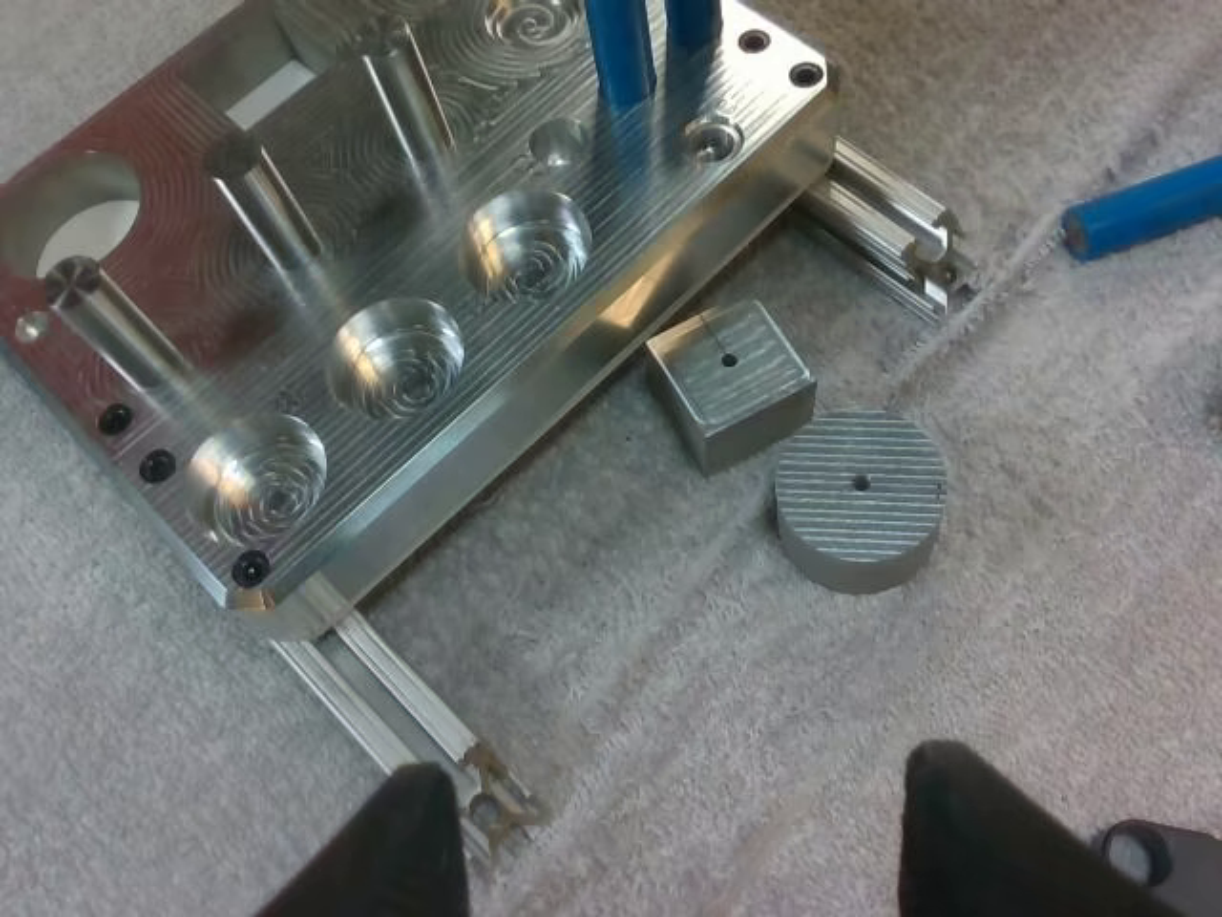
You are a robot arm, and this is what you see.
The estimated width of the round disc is 0.049 metres.
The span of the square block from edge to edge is 0.044 metres.
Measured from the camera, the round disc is 0.336 metres away.
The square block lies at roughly 0.355 metres from the camera.
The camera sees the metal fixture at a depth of 0.354 metres.
